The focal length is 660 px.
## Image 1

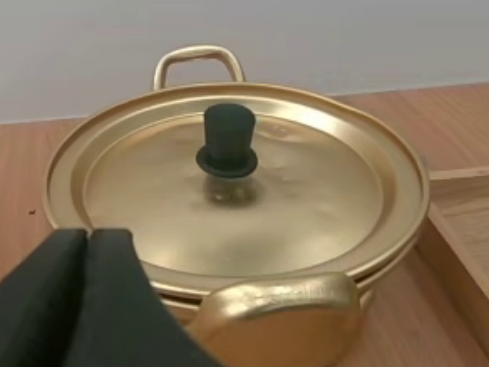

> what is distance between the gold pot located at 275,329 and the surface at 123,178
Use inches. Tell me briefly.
Looks like 4.4 inches.
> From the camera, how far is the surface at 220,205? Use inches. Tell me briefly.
Looks like 10.8 inches.
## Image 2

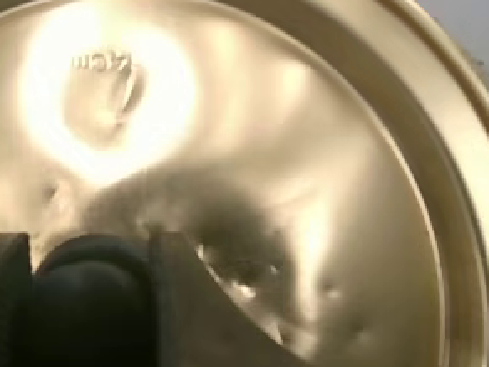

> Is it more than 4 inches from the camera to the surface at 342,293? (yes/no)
yes
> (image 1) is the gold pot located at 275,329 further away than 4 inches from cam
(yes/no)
yes
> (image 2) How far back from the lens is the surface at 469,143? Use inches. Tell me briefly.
Looks like 5.5 inches.
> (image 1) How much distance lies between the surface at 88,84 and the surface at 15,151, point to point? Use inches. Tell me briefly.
About 2.8 inches.
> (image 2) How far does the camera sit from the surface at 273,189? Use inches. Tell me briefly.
About 5.7 inches from the camera.
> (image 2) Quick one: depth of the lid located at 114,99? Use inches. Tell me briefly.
The lid located at 114,99 sits about 5.6 inches away.
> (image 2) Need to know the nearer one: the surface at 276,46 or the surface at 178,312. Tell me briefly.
It looks like the surface at 178,312 is nearer.
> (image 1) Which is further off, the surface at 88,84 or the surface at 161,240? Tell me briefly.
I think the surface at 88,84.
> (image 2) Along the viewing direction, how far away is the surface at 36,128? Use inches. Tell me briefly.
I'd estimate 5.6 inches.
